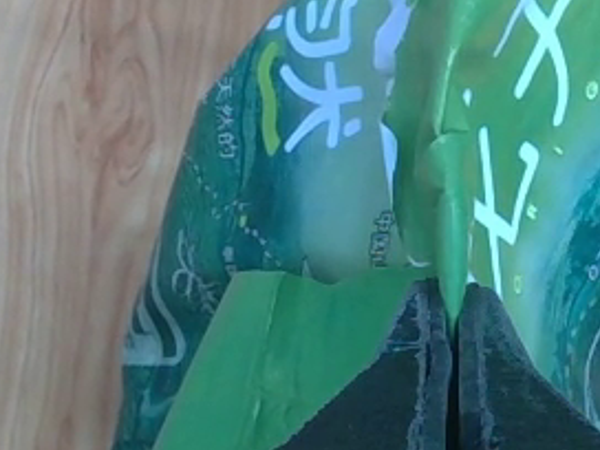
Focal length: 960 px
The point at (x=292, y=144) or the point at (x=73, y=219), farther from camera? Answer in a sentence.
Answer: The point at (x=73, y=219) is farther.
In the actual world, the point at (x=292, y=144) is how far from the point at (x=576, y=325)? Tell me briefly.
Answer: 7.6 centimeters or so.
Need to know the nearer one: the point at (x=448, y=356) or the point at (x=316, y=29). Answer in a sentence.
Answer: That would be the point at (x=448, y=356).
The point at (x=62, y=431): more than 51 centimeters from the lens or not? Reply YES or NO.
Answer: NO
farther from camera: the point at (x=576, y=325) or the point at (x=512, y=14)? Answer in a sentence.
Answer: The more distant is the point at (x=576, y=325).
